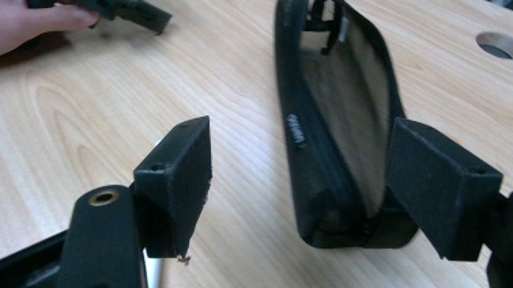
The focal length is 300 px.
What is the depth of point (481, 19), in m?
0.36
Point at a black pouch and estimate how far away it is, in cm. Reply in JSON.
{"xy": [342, 108], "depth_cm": 26.3}
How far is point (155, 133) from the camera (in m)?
0.24
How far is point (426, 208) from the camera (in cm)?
8.1
